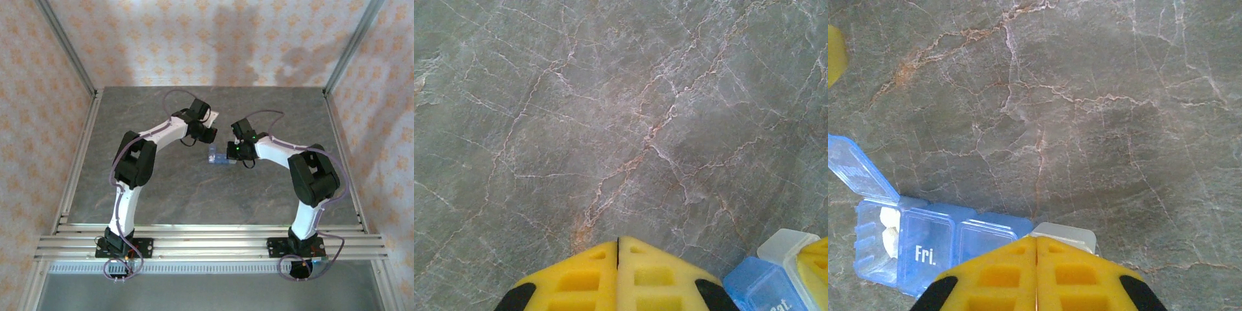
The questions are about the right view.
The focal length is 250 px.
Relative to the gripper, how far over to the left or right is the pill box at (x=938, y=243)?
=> left 4 cm
